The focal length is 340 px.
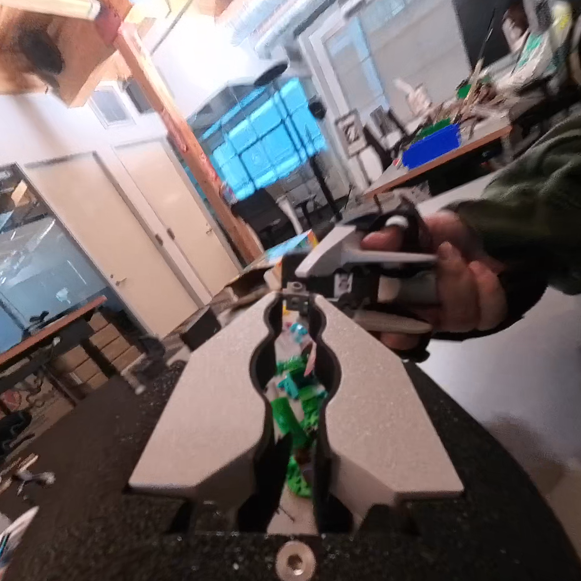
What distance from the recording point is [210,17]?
5.006 metres

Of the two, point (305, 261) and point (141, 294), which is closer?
point (305, 261)

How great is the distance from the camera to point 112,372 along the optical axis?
2011 millimetres

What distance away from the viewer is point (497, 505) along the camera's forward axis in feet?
0.185

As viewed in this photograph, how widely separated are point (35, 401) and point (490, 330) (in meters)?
4.235

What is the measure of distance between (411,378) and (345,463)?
34 mm

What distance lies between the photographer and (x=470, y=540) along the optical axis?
51mm

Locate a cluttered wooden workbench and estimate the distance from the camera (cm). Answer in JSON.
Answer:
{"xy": [450, 155], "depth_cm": 179.6}

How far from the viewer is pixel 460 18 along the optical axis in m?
4.439

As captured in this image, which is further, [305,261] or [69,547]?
[305,261]

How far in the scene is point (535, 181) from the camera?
0.267 meters

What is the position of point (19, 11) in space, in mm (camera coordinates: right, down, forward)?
(-2570, -2588, 3572)

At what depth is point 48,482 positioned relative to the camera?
0.412m

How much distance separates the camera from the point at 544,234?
242mm

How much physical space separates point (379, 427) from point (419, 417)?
1.0 cm

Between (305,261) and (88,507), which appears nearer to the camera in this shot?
(88,507)

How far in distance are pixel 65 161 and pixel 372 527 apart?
5164mm

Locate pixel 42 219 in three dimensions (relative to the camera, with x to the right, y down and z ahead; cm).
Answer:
(-271.9, -72.4, 382.6)
